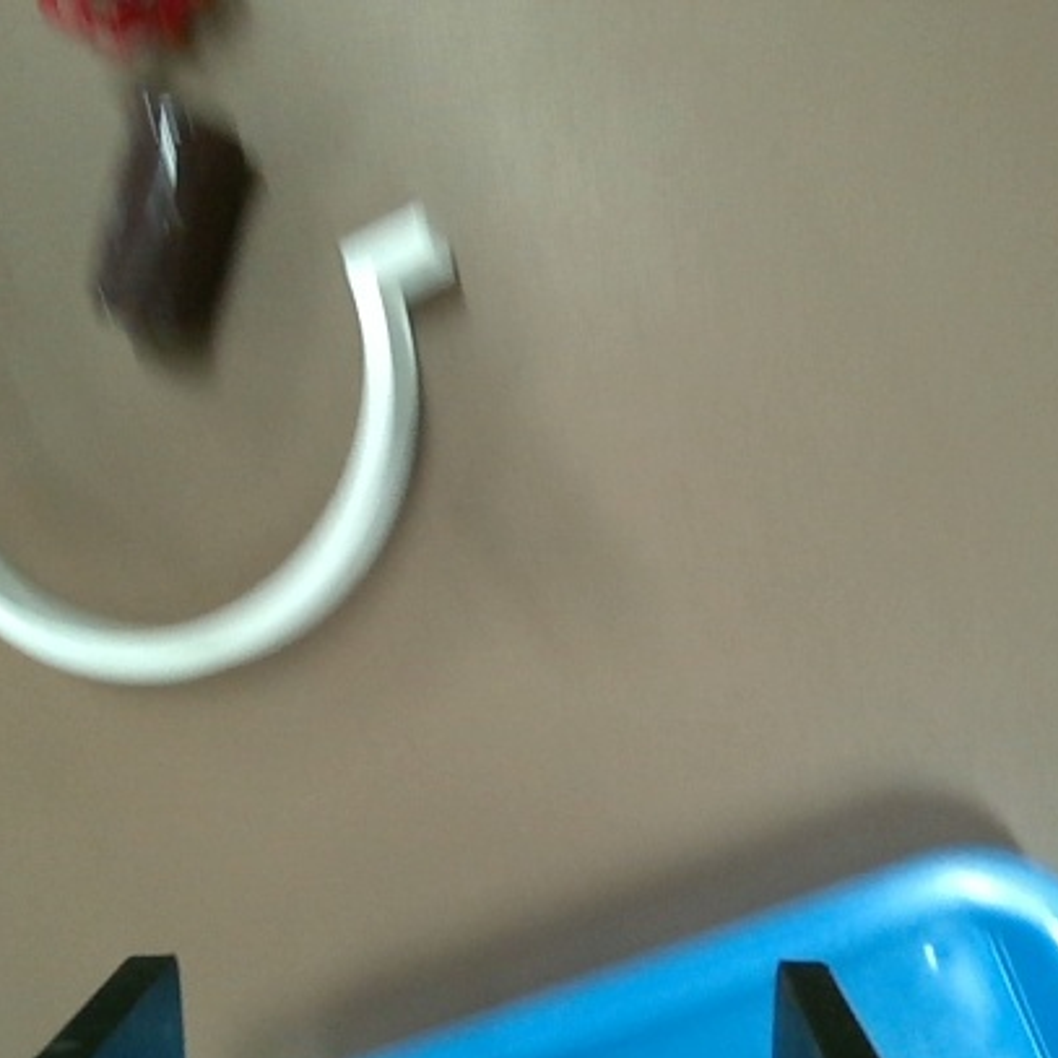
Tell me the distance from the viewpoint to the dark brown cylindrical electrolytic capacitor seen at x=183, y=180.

0.282 meters

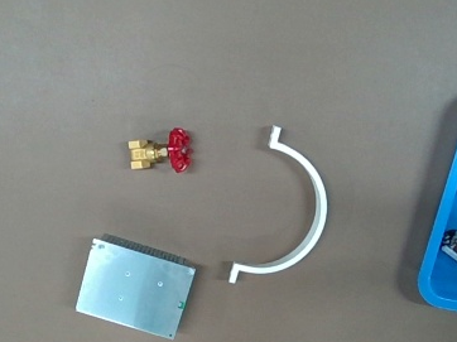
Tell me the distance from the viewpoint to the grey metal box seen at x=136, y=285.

0.602 meters

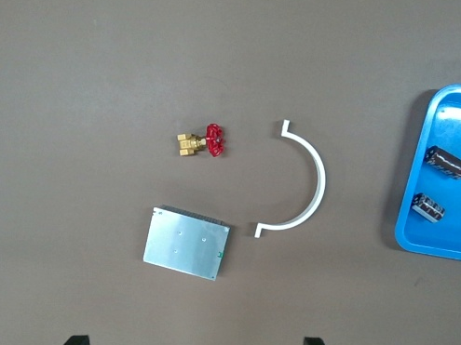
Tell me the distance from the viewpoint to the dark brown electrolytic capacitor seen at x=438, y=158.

0.559 meters

